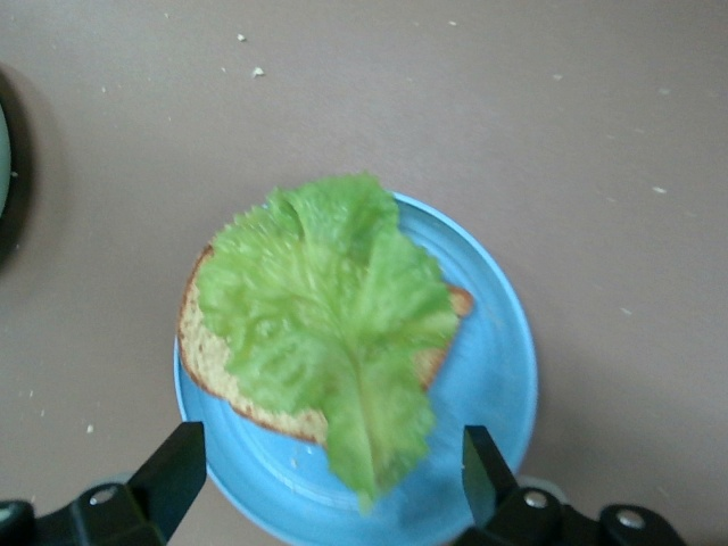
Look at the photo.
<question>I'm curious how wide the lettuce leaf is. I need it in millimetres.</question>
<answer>About 106 mm.</answer>
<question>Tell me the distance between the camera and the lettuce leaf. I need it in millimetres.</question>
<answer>208 mm from the camera.</answer>
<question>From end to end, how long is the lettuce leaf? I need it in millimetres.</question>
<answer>Estimated 149 mm.</answer>
